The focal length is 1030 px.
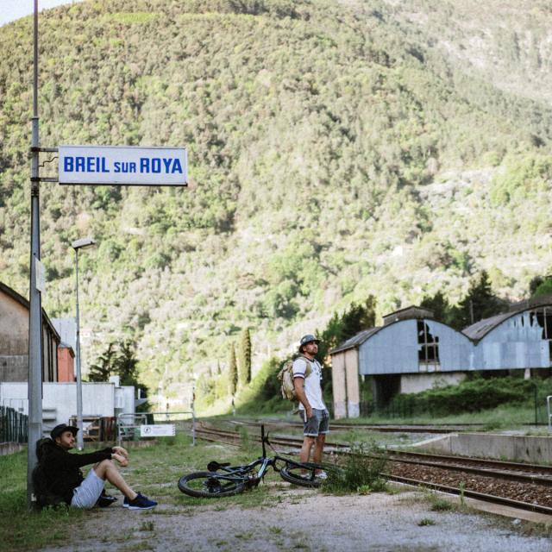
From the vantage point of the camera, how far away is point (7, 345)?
50.2m

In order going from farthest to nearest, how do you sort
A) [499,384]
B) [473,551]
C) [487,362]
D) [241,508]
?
[487,362] > [499,384] > [241,508] > [473,551]

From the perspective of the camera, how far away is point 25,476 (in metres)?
18.1

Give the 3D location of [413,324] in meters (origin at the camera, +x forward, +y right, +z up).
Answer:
(66.25, 8.81, -3.12)

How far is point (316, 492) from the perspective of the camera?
12203 millimetres

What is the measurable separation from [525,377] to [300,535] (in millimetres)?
58895

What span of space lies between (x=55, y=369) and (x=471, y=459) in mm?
44622

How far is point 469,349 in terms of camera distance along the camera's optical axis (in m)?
65.8

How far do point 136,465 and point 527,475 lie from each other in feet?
28.5

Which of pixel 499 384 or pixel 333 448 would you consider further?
pixel 499 384

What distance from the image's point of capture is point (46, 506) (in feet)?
36.2

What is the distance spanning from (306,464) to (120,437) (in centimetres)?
1918

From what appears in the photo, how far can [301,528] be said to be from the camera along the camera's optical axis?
9.23 meters

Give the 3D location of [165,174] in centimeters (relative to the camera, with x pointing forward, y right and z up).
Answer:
(1257, -135, 123)

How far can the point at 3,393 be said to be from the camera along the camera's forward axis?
40938mm

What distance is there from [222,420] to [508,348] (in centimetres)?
2047

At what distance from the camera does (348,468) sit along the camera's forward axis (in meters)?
12.5

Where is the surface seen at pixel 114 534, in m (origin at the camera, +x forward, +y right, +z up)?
(9.30, -1.45, -2.32)

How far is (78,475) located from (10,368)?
1548 inches

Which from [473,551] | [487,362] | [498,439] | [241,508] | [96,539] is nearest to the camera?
[473,551]

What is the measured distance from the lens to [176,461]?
70.5ft

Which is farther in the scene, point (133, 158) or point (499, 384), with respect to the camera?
point (499, 384)

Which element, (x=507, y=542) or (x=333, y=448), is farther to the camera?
(x=333, y=448)
